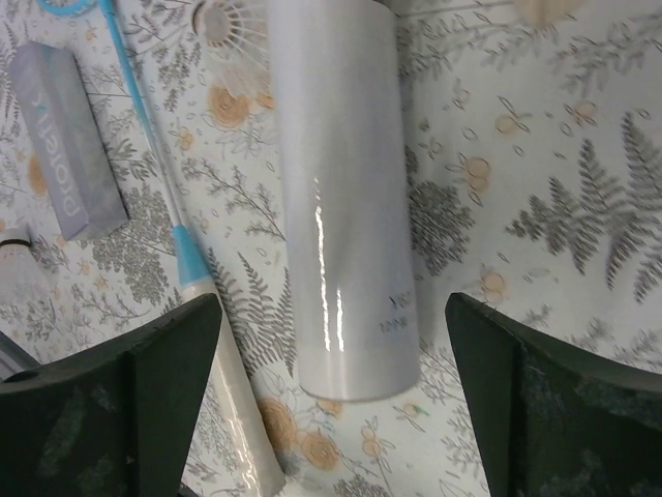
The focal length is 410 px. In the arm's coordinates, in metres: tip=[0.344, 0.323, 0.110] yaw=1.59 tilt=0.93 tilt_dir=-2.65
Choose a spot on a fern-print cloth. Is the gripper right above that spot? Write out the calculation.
Fern-print cloth: at (534, 126)
Spot straight below the gripper: (379, 289)
Gap right in the image ≈ 0.057 m
Gap up in the image ≈ 0.076 m
Image right, in the arm's axes = (cos(yaw), sin(yaw)) = (cos(1.59), sin(1.59)) = (-0.019, 1.000)
Image up, in the arm's axes = (-sin(yaw), cos(yaw)) = (-1.000, -0.019)
Move = gap right · image right + gap up · image up = 0.057 · (-0.019, 1.000) + 0.076 · (-1.000, -0.019) = (-0.077, 0.056) m
New position = tip + move = (0.344, 0.323) + (-0.077, 0.056) = (0.267, 0.379) m
Distance to move = √((-0.077)² + 0.056²) = 0.095 m
Lined up (within 0.02 m)? 0.095 ≥ 0.02, so no
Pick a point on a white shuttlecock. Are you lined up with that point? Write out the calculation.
White shuttlecock: at (229, 26)
Spot straight below the gripper: (379, 289)
Gap right in the image ≈ -0.133 m
Gap up in the image ≈ 0.165 m
Image right, in the arm's axes = (cos(yaw), sin(yaw)) = (cos(1.59), sin(1.59)) = (-0.019, 1.000)
Image up, in the arm's axes = (-sin(yaw), cos(yaw)) = (-1.000, -0.019)
Move = gap right · image right + gap up · image up = -0.133 · (-0.019, 1.000) + 0.165 · (-1.000, -0.019) = (-0.162, -0.136) m
New position = tip + move = (0.344, 0.323) + (-0.162, -0.136) = (0.182, 0.187) m
Distance to move = √((-0.162)² + (-0.136)²) = 0.212 m
Lined up (within 0.02 m)? 0.212 ≥ 0.02, so no
